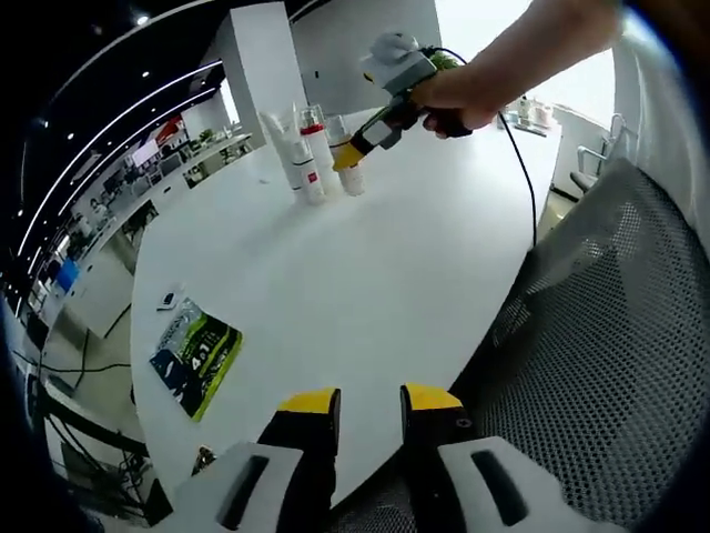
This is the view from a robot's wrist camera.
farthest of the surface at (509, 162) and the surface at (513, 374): The surface at (509, 162)
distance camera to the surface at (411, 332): 7.8 in
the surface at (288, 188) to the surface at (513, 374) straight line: 19.6 in
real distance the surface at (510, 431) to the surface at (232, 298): 12.5 in
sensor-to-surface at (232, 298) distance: 10.3 in
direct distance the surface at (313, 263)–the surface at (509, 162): 19.6 in
